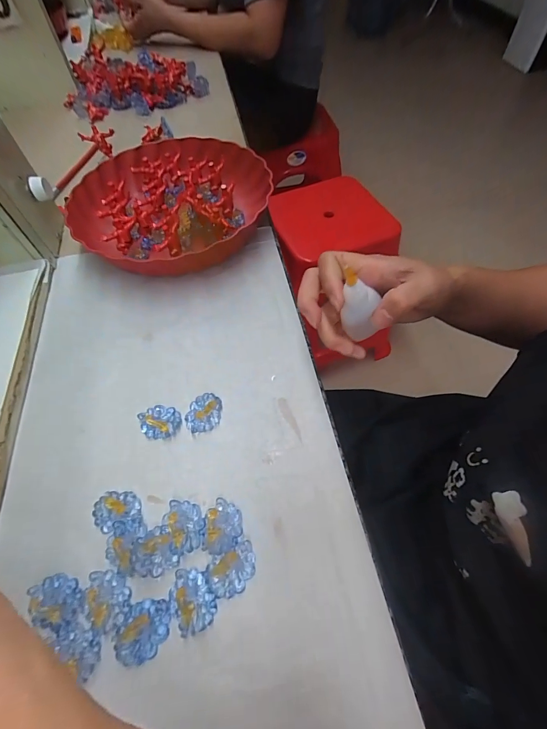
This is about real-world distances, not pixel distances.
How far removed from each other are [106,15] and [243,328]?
1124 mm

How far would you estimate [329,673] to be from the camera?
0.696 feet

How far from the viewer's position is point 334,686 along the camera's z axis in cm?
20.8

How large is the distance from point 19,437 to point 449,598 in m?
0.400

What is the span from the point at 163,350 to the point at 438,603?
33.4 cm

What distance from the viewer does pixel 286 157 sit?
1.023 m

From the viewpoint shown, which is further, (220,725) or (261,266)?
(261,266)

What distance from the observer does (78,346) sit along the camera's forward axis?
36.8cm

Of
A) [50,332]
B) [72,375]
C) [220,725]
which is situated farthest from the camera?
[50,332]

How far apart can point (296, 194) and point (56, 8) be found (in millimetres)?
677

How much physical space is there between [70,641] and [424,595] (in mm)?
271

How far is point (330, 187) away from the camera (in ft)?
2.935

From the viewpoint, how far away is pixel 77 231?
14.81 inches

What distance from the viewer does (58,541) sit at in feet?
0.848

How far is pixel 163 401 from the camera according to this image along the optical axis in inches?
12.37

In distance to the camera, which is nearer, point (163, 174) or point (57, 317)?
point (57, 317)

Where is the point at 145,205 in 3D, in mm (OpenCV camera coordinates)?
(-156, -195, 415)

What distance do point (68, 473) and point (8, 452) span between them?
2.08 inches

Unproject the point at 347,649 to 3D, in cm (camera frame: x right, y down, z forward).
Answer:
(4.8, 18.3, 21.7)

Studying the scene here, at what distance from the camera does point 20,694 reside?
123 millimetres

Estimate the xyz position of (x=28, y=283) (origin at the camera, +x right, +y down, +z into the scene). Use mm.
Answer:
(-279, -92, 387)

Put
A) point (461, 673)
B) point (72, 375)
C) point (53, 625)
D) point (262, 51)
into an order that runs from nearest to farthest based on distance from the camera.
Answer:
1. point (53, 625)
2. point (461, 673)
3. point (72, 375)
4. point (262, 51)

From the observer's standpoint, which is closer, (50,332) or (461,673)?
(461,673)
